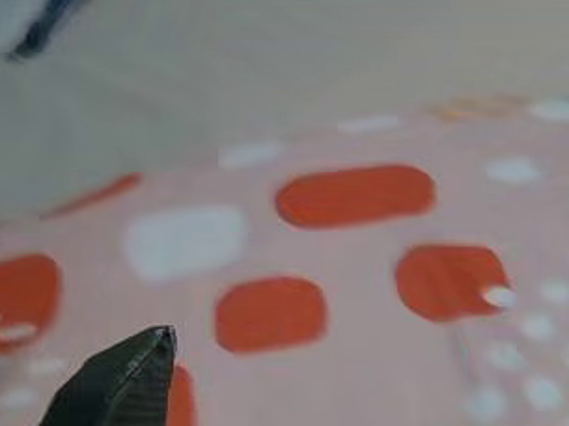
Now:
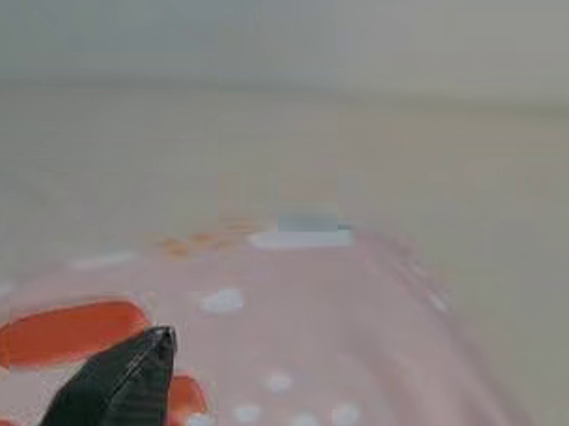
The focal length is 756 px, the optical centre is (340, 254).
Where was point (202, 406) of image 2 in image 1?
[504, 280]
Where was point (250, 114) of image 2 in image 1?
out of view
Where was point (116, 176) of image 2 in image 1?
[347, 53]
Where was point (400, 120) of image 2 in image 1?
out of view
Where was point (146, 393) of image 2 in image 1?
on the gripper
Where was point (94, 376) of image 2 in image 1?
on the gripper
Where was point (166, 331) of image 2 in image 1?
on the gripper
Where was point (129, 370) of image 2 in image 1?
on the gripper
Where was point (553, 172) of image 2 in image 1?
out of view
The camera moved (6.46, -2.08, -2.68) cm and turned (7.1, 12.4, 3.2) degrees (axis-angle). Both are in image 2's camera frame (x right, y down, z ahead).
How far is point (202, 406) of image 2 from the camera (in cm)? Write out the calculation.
Match in image 1: (504, 280)
Lens distortion: small
Without the rotation = (504, 280) rotated by (-7.1, -12.4, -3.2) degrees = (342, 369)
Shift in x = 342 - 202 = 140 px
Pixels from centre = 342 - 340 = 2 px
Depth = (focal length * move right - pixels from centre * move ahead) / shift = (756 * 6.46 - 2 * (-2.68)) / 140 = (4883.76 - (-5.36)) / 140 = 4889.12 / 140 = 34.9 cm
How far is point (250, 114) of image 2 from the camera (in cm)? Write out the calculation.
Match in image 1: out of view, so can't triangulate
Depth by eye: about 84.7 cm
